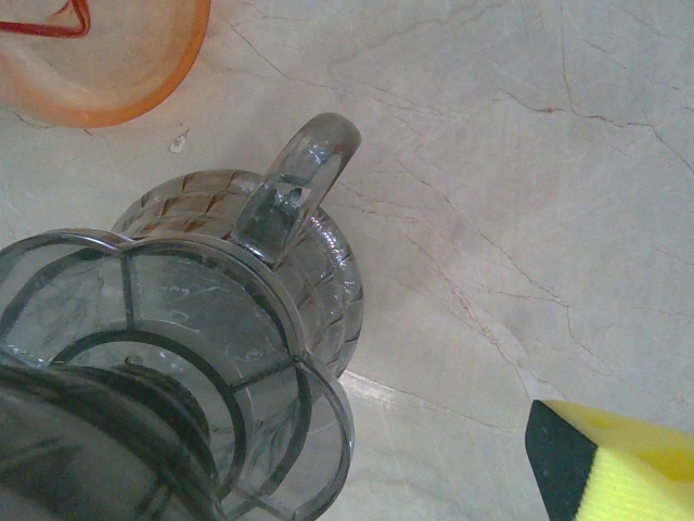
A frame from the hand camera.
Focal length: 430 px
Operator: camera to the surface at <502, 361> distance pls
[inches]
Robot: 8.0 inches.
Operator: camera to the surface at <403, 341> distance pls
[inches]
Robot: 7.9 inches.
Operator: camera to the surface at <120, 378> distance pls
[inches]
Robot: 2.9 inches.
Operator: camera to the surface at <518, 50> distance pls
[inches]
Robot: 7.0 inches.
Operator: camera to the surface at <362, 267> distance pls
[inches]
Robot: 7.6 inches.
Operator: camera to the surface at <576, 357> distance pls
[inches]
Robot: 8.0 inches.
